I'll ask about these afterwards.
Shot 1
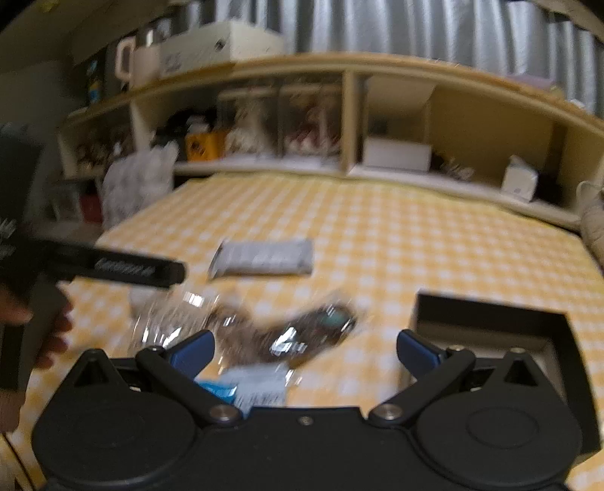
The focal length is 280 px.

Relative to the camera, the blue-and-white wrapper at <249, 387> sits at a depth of 24.1 centimeters.
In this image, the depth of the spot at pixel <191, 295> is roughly 35.2 centimeters.
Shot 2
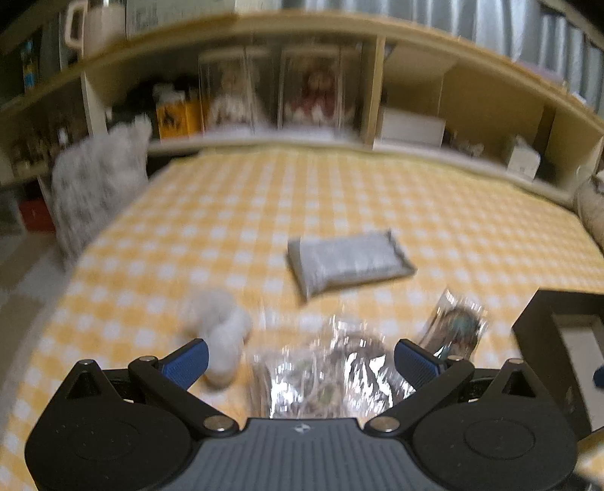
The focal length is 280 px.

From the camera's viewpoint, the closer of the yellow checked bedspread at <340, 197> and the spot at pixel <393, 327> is the spot at pixel <393, 327>.
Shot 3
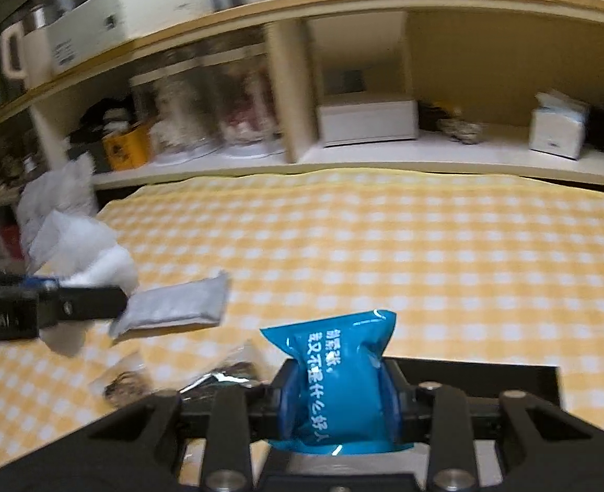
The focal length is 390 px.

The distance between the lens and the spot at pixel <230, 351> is 39.3 centimeters.
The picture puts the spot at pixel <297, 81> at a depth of 63.8 centimeters.
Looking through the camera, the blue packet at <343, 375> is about 12.4 centimeters away.
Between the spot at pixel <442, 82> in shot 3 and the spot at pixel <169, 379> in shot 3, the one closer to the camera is the spot at pixel <169, 379> in shot 3.
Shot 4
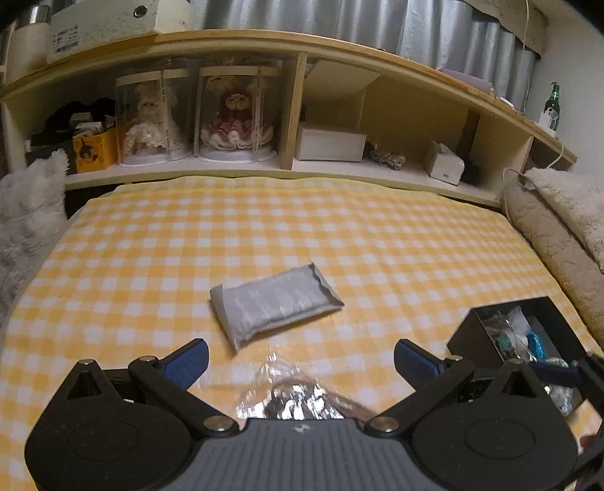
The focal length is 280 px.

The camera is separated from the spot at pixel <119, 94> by 42.8 centimeters.
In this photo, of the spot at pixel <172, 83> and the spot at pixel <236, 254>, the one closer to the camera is the spot at pixel <236, 254>.
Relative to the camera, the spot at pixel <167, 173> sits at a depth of 50.1 centimeters.
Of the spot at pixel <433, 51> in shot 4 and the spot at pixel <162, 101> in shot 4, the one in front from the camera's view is the spot at pixel <162, 101> in shot 4.
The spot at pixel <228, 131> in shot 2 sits 59.2 centimeters from the camera.
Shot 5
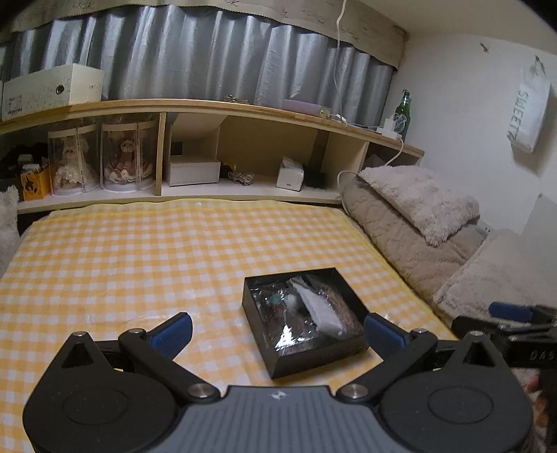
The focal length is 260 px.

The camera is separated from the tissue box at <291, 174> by 90.3 centimeters.
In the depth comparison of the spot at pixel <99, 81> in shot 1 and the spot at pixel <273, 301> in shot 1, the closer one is the spot at pixel <273, 301> in shot 1.
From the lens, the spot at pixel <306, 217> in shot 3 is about 55.8 centimeters away.
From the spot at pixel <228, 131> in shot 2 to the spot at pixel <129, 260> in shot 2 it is 44.5 centimeters.
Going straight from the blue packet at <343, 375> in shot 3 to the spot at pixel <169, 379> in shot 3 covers 31.0 centimeters.
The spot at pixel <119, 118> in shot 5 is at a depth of 56.8 centimeters.
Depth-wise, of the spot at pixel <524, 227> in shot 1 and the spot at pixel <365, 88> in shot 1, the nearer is the spot at pixel <524, 227> in shot 1.
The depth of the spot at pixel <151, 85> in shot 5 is 71.7 centimeters.
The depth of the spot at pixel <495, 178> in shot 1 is 68.0 centimeters.
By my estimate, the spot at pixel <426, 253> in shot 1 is 42.3 centimeters from the camera.
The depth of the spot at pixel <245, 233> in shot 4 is 40.2 centimeters.
